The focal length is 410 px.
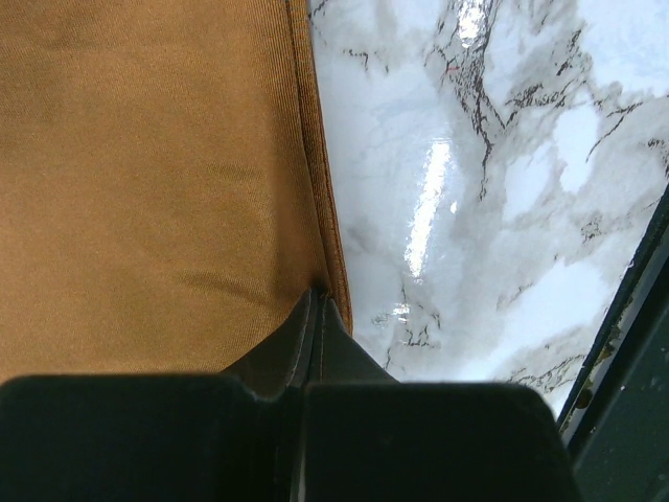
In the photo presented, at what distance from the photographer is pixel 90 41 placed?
116mm

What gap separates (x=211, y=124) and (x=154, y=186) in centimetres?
2.9

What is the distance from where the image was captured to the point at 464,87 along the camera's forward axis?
0.124 metres

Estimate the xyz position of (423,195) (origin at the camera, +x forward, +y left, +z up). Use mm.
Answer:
(138, -29, 20)

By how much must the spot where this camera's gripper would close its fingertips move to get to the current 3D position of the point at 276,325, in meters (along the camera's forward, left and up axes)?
(0.003, 0.016, -0.007)

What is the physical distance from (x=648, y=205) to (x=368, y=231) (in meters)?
0.096

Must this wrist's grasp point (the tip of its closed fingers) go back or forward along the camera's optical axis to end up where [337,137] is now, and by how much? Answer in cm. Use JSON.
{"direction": "back", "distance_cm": 1.9}

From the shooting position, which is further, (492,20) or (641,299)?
(641,299)

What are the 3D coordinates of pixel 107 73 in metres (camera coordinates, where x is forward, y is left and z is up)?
(0.120, 0.068, 0.054)

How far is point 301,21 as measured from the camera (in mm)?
115

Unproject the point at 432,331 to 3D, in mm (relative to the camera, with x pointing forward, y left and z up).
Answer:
(159, -37, -29)

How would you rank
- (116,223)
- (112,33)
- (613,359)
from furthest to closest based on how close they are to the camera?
(613,359) > (116,223) > (112,33)

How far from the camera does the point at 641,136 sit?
130 millimetres

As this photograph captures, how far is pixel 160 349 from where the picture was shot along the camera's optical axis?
0.157m

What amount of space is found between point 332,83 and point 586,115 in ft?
0.263

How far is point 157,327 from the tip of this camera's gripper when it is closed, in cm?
6.2

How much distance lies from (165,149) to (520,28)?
0.112m

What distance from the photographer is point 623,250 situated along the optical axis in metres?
0.145

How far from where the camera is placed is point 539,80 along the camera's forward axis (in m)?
0.123

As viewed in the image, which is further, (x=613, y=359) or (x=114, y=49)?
(x=613, y=359)

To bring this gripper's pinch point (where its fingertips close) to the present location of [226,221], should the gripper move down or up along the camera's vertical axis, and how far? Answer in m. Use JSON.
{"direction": "up", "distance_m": 0.030}

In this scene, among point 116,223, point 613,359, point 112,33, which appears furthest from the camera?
point 613,359

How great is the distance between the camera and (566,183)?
0.446 ft

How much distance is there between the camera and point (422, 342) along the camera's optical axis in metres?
0.162

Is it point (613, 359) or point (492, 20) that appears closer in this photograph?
point (492, 20)

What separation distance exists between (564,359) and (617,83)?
4.07 inches

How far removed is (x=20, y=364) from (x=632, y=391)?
25.5 cm
